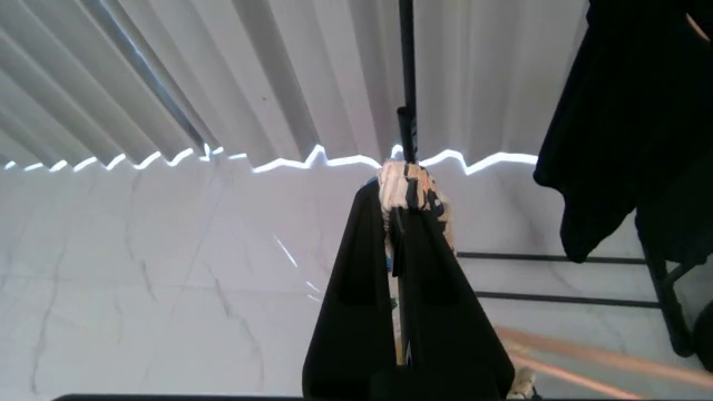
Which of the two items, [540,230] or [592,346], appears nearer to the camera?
[592,346]

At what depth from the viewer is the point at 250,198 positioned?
1.564 metres

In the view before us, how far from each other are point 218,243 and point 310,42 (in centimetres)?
86.6

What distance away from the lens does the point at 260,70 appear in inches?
46.63

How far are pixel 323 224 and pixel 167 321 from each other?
680mm

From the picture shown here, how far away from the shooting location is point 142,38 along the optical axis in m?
1.232

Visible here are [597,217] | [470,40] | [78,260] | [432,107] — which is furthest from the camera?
[78,260]

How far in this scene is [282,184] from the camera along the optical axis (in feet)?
5.140

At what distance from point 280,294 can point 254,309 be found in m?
0.104

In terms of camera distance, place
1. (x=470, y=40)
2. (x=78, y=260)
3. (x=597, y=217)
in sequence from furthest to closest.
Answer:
(x=78, y=260) → (x=470, y=40) → (x=597, y=217)

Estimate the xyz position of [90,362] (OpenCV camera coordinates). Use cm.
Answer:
(-94.2, 58.0, 129.2)

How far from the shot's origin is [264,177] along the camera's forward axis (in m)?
1.598

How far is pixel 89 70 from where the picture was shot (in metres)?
1.393

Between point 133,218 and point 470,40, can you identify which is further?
point 133,218

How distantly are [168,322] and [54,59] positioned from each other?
1.090 meters

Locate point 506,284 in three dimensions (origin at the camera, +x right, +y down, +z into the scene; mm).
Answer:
(514, 276, 1201)

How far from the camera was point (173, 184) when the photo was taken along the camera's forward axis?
5.515ft

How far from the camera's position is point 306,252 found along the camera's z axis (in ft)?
4.567

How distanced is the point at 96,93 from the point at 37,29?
277 millimetres

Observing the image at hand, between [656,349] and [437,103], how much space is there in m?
0.986

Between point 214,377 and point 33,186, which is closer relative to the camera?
point 214,377

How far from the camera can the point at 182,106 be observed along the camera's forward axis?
150.1 centimetres

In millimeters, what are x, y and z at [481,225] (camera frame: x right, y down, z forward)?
(474, 86, 1322)
